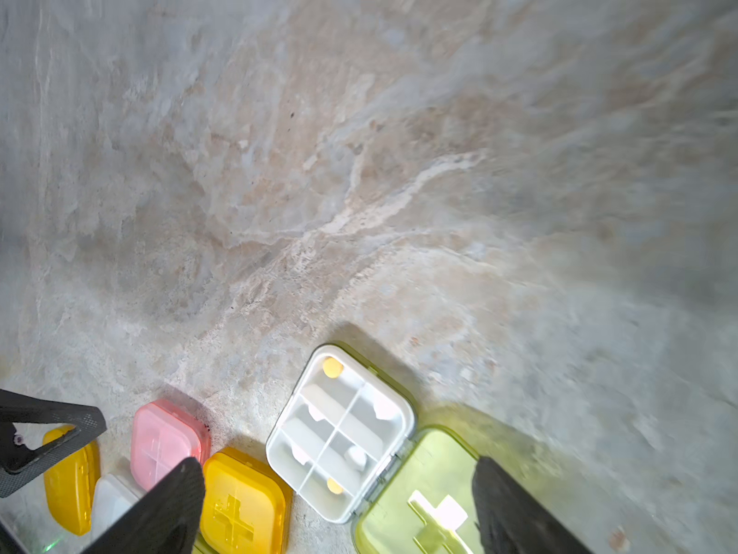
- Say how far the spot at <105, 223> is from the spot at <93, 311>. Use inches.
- It's about 3.4 in.
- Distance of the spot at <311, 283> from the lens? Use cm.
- Estimated at 20.3 cm.
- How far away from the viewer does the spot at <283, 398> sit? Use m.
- Looks like 0.215 m.
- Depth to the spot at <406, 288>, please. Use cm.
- Depth: 18.4 cm.
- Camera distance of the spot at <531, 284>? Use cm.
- The spot at <531, 284> sits about 16.4 cm away.
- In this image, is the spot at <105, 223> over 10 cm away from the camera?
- yes
